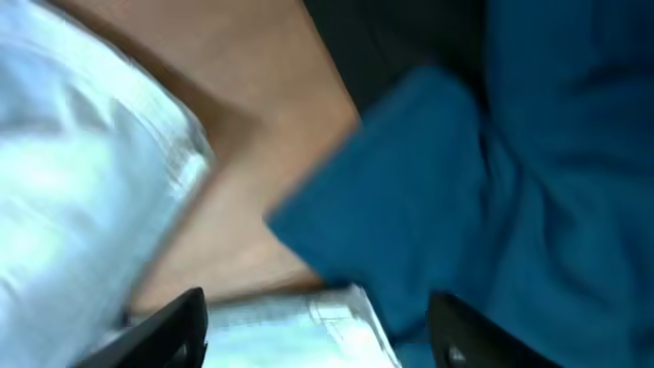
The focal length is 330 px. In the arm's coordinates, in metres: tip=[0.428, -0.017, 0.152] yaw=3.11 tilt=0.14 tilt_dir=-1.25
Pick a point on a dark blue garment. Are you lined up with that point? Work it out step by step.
Dark blue garment: pixel (488, 209)
Spot straight below the gripper: (335, 167)
Offset right in the image: about 0.107 m
Offset up in the image: about -0.023 m
Image right, in the arm's axes = (cos(yaw), sin(yaw)) = (cos(3.11), sin(3.11)) = (-1.000, 0.032)
Image up, in the arm's axes = (-sin(yaw), cos(yaw)) = (-0.032, -1.000)
Move = offset right * image right + offset up * image up = 0.107 * (-1.000, 0.032) + (-0.023) * (-0.032, -1.000) = (-0.106, 0.026) m
Target = tip + move = (0.428, -0.017) + (-0.106, 0.026) = (0.322, 0.009) m
Distance to move = sqrt((-0.106)^2 + 0.026^2) = 0.109 m
Lined up (within 0.02 m)? 0.109 >= 0.02, so no
